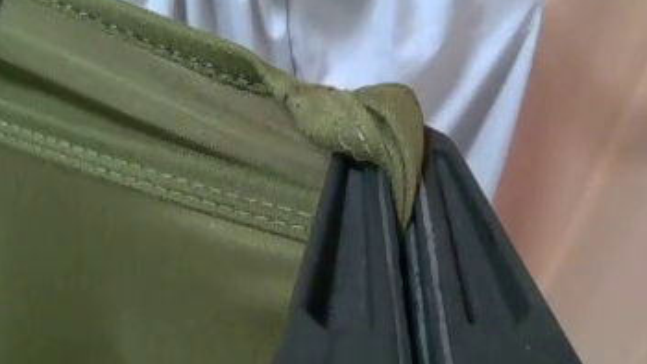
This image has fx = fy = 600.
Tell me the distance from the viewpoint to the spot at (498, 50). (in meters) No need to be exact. 0.49m
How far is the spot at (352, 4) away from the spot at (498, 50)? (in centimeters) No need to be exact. 13cm
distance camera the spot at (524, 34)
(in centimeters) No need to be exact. 50cm
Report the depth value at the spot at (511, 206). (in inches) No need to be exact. 26in
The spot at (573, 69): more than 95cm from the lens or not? No
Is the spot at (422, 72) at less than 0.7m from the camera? Yes
